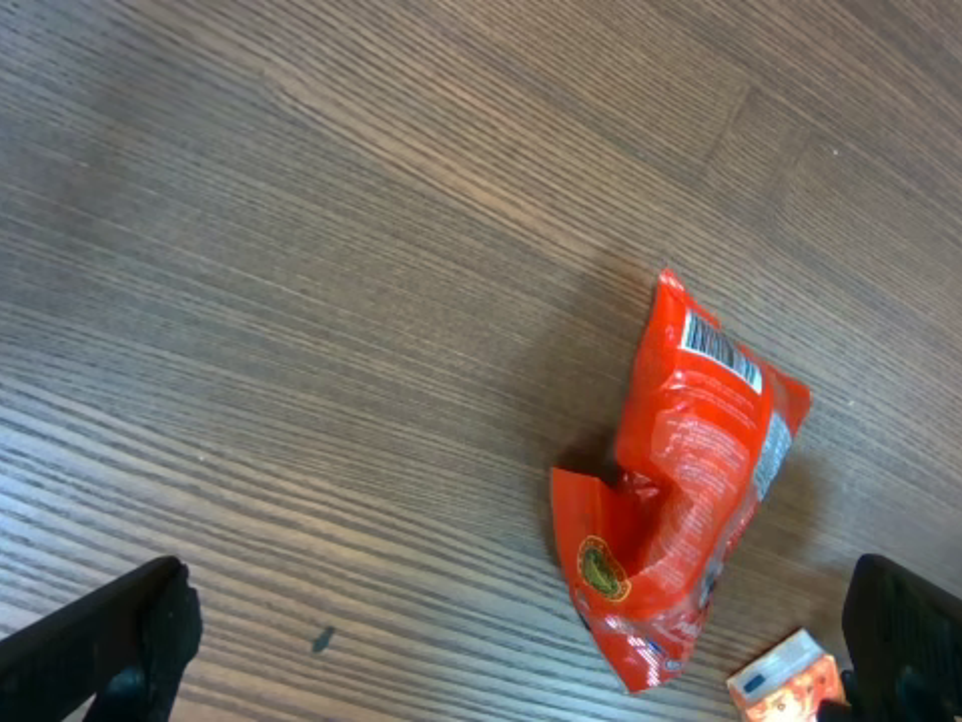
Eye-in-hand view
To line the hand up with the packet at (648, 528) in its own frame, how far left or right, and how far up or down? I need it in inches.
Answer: 1.9 right, then 3.8 down
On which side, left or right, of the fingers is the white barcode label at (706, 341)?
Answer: right
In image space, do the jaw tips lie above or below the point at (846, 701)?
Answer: above
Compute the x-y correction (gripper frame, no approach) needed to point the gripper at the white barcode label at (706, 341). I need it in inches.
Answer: 2.8 right, then 1.2 down
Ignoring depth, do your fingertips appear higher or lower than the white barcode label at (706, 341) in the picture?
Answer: lower
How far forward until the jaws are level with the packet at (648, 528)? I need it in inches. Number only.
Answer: 5.1
